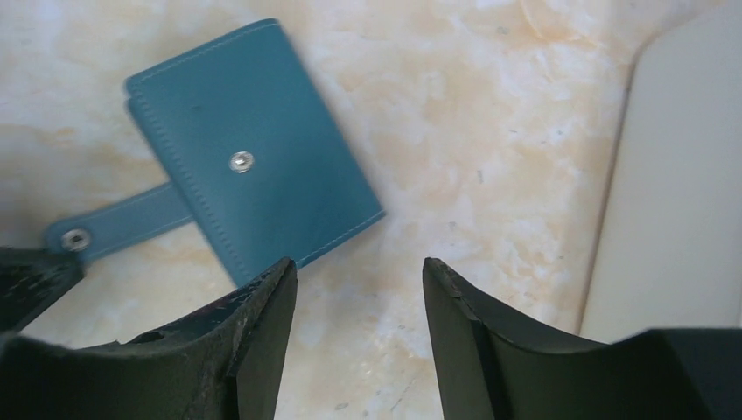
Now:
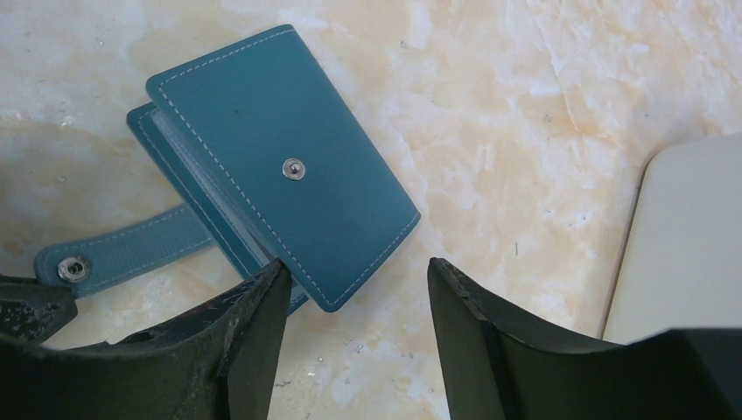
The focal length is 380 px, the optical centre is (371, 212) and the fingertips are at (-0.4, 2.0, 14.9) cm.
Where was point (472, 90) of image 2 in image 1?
[406, 16]
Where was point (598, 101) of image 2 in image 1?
[564, 1]
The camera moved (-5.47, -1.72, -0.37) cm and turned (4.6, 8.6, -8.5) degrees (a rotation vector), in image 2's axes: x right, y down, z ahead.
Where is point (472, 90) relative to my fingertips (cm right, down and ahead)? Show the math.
In image 1: (406, 16)
Lens distortion: small
With the camera's turn undone = (406, 16) rotated by (-4.6, -8.6, 8.5) degrees = (374, 57)
Disparity in x = 374 - 472 = -98 px
Pixels from centre = 374 - 371 = 3 px
Depth = (focal length * move right - pixels from centre * move ahead) / disparity = (380 * (-5.47) - 3 * (-0.37)) / (-98) = (-2078.6 - (-1.11)) / (-98) = -2077.49 / (-98) = 21.2 cm
Right of the camera = (x - centre x) * depth / focal length = (472 - 371) * 21.2 / 380 = 5.6 cm
Down from the camera = (y - centre y) * depth / focal length = (90 - 212) * 21.2 / 380 = -6.8 cm
Offset = (right, down, depth) - fingertips = (5.6, -6.8, 21.2) - (-0.4, 2.0, 14.9) = (6.0, -8.8, 6.3) cm
If I closed now, would that point be between the fingertips? no
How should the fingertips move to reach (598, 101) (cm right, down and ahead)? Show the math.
In image 1: (564, 1)
Lens distortion: small
With the camera's turn undone = (564, 1) rotated by (-4.6, -8.6, 8.5) degrees = (515, 74)
Disparity in x = 515 - 598 = -83 px
Pixels from centre = 515 - 371 = 144 px
Depth = (focal length * move right - pixels from centre * move ahead) / disparity = (380 * (-5.47) - 144 * (-0.37)) / (-83) = (-2078.6 - (-53.28)) / (-83) = -2025.32 / (-83) = 24.4 cm
Right of the camera: about 14.7 cm
Down from the camera: about -7.2 cm
Offset = (right, down, depth) - fingertips = (14.7, -7.2, 24.4) - (-0.4, 2.0, 14.9) = (15.1, -9.2, 9.5) cm
If I closed now, would that point be between the fingertips? no
